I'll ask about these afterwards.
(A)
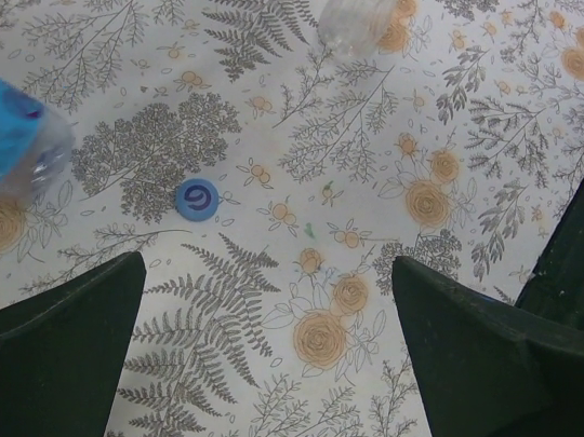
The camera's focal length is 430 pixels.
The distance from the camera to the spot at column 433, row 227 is 14 inches.
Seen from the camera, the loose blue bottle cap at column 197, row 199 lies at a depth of 12 inches.
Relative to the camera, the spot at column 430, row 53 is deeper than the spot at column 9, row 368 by 13 inches.
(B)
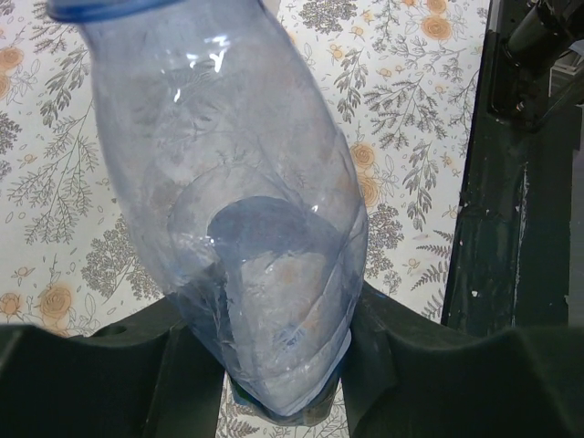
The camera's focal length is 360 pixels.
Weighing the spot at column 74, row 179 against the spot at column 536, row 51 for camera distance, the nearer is the spot at column 74, row 179.
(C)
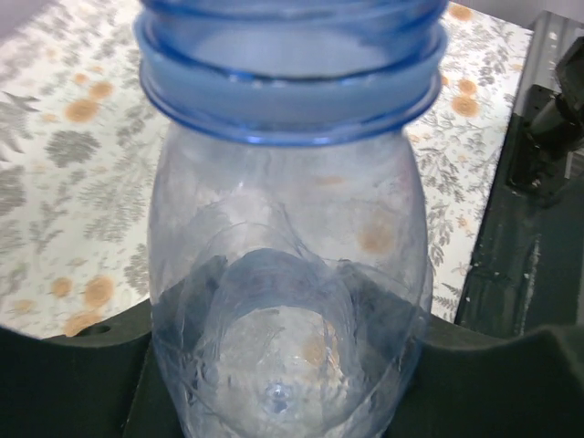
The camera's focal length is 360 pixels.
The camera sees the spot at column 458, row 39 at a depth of 23 inches.
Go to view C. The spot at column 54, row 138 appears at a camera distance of 18 inches.
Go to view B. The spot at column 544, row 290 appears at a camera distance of 14 inches.
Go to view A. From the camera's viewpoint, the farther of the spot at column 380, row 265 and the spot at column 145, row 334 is the spot at column 380, row 265.
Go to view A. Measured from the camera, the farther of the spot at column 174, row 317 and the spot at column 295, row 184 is the spot at column 295, row 184.
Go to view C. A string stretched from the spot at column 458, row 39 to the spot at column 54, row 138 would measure 24 inches.
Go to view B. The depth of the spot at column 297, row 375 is 4 inches.
